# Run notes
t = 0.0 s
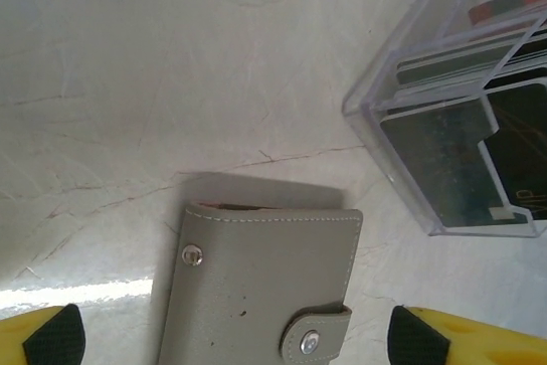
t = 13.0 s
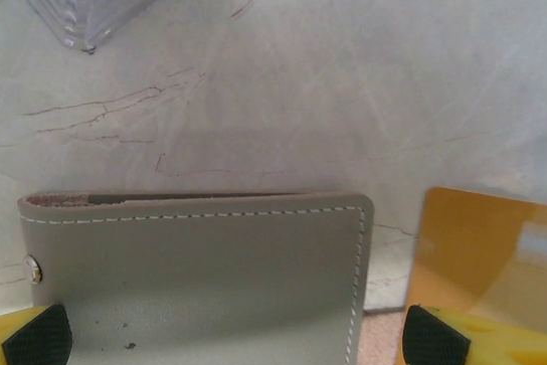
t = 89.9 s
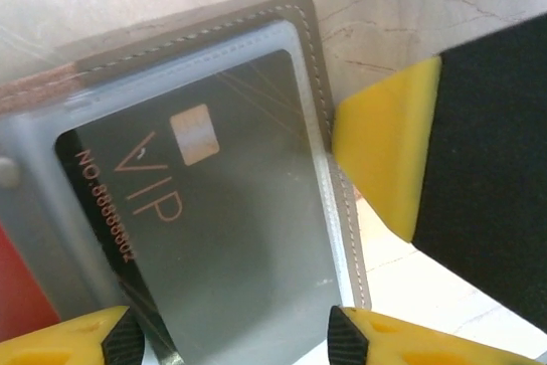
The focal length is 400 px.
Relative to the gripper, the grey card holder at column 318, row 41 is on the right.
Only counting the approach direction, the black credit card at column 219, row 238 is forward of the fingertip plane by 0.010 m.
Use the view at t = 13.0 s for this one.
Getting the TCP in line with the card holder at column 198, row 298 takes 0.009 m to the left and 0.006 m up.
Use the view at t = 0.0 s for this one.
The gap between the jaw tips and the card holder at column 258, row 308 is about 0.049 m.
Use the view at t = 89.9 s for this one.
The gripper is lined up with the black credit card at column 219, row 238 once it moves 0.004 m to the left and 0.019 m up.
